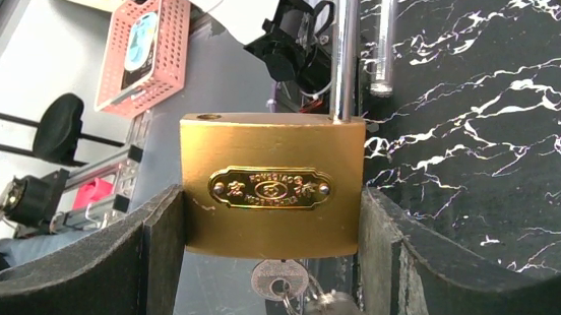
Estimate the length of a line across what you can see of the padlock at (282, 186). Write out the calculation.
True span ≈ 5.6 cm
Edges: (183, 186), (362, 186)
Span in the image = 362 − 183 = 179 px
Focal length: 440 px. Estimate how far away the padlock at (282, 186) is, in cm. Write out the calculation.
Distance from the camera = focal length × true span / span in the image = 440 × 5.6 / 179 = 13.8 cm
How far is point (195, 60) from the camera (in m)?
0.918
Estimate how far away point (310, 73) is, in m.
0.570
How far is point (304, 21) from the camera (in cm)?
52.4
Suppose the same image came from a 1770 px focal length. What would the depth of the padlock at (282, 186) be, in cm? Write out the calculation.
Distance from the camera = focal length × true span / span in the image = 1770 × 5.6 / 179 = 55.4 cm
